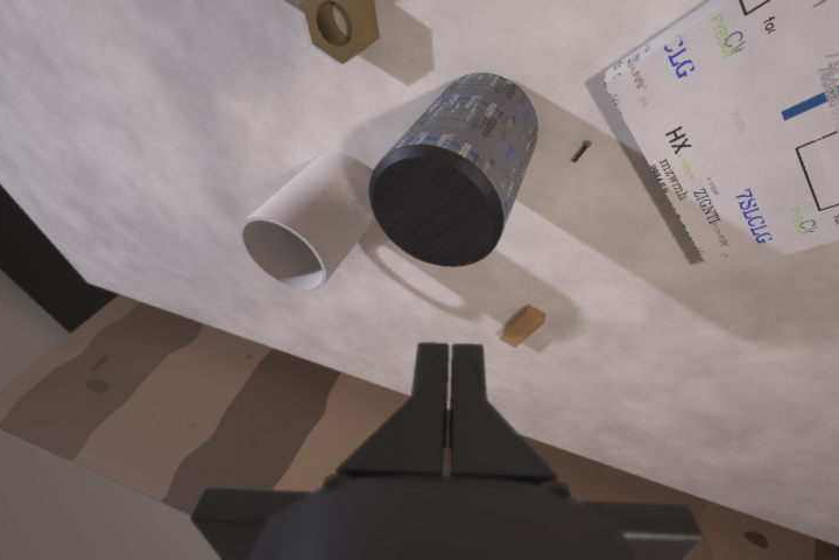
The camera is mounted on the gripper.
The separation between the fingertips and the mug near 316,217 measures 20.4 centimeters.
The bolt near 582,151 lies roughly 20.3 centimeters from the fingertips.
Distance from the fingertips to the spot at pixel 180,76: 36.8 centimeters.
